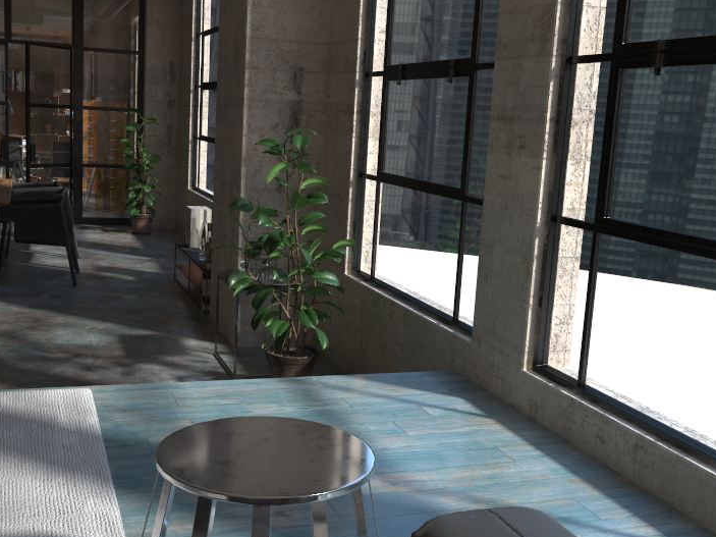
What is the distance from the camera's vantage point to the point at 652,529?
2726 millimetres

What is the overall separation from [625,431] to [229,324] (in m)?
3.77

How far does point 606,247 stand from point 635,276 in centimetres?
20

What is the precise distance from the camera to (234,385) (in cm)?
388

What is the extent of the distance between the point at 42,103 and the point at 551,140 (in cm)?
918

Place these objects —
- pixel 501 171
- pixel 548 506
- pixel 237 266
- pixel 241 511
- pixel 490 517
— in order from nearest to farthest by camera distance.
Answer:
1. pixel 490 517
2. pixel 241 511
3. pixel 548 506
4. pixel 501 171
5. pixel 237 266

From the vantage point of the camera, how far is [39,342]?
6.07 m

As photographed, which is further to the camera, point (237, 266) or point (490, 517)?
point (237, 266)

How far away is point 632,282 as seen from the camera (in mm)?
3208

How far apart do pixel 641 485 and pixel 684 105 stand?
1.27 meters

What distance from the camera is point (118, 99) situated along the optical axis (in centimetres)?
1200

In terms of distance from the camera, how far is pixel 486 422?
361 centimetres

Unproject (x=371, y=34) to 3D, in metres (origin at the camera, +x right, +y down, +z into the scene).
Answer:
(0.08, -1.44, 5.59)

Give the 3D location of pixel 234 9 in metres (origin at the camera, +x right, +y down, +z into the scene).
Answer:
(-0.85, -1.79, 6.24)

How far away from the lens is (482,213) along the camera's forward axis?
13.4 feet

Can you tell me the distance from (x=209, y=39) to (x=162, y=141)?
6.91 feet

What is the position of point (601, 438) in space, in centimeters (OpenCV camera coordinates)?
(87, 61, 326)

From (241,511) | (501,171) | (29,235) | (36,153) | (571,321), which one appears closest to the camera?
(241,511)

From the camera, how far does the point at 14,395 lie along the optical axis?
3.54 m

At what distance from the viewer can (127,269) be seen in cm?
898

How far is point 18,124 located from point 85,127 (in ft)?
20.9

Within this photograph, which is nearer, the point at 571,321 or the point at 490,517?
the point at 490,517
